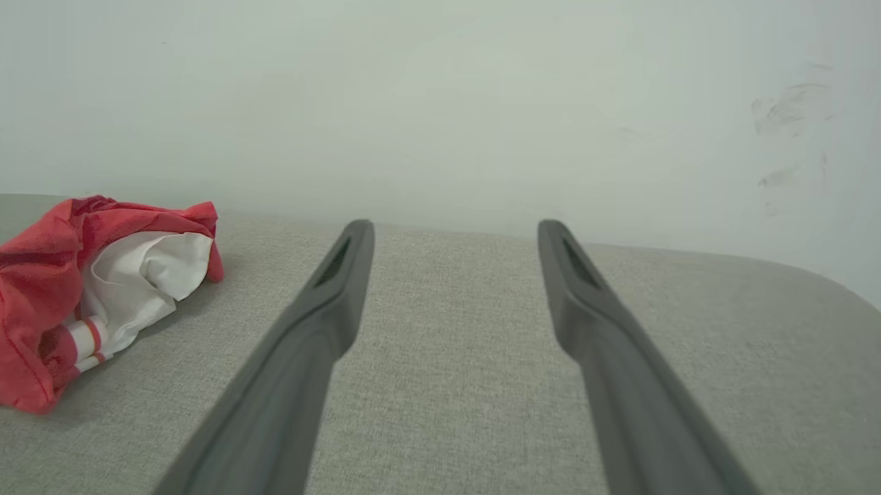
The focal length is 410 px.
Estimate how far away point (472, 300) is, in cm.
32.1
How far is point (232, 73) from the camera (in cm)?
59.3
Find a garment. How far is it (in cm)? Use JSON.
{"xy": [6, 340], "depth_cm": 19.2}
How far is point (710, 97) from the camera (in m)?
0.52
